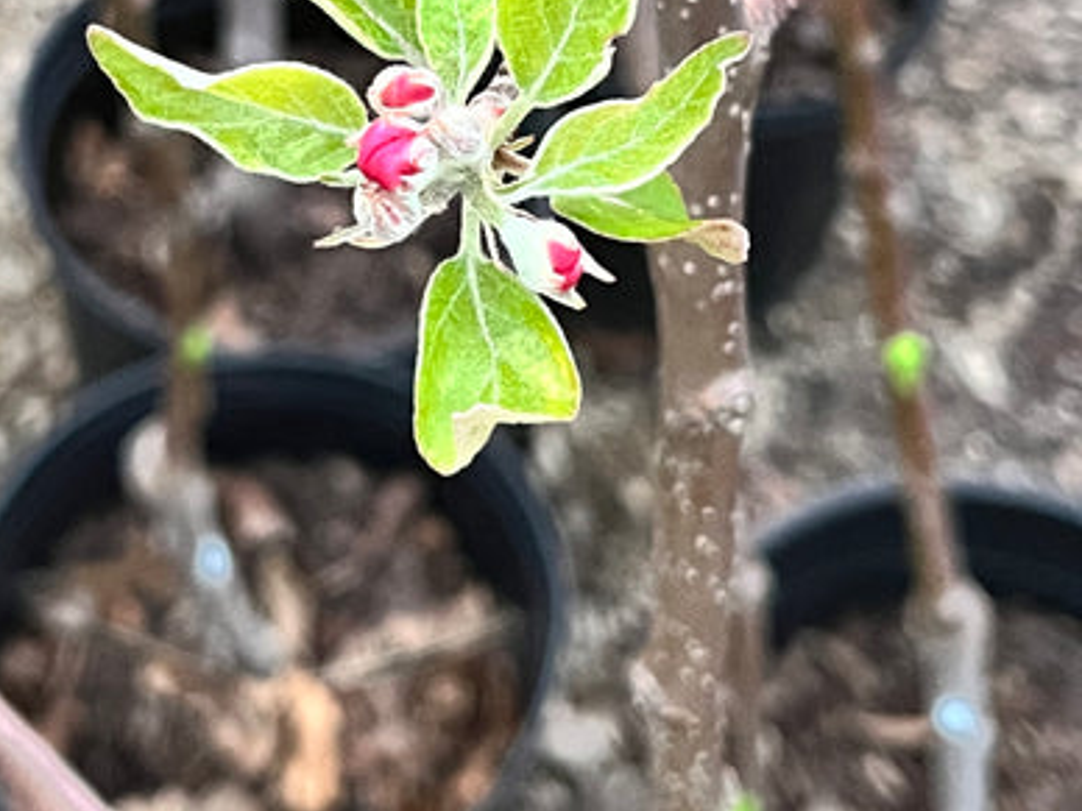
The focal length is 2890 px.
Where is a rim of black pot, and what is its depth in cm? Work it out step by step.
Location: (347, 427)
Edge pixels: (57, 427), (542, 700)
Apparent span = √((542 - 57)² + (700 - 427)²) = 557 px
True span ≈ 25.0 cm
Depth = focal length × true span / apparent span = 2890 × 25.0 / 557 = 129.7 cm
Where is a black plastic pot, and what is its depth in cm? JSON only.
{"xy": [782, 124], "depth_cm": 138.0}
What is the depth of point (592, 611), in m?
1.38
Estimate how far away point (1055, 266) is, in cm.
150.3
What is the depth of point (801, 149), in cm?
140.1
